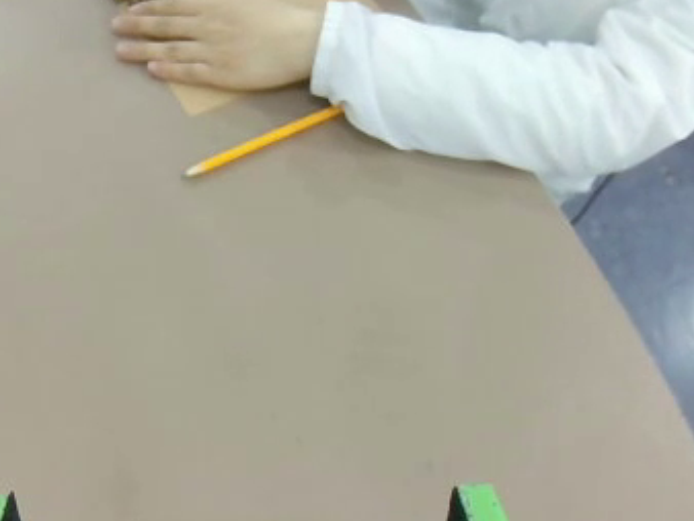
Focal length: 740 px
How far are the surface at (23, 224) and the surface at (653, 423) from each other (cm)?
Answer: 49.3 cm.
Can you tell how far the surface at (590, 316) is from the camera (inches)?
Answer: 22.0 in.
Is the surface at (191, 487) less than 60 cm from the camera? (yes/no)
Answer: Yes.
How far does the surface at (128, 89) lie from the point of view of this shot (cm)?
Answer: 57.2 cm.
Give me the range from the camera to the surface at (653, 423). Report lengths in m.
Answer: 0.530 m.
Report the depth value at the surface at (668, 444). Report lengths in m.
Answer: 0.524 m.
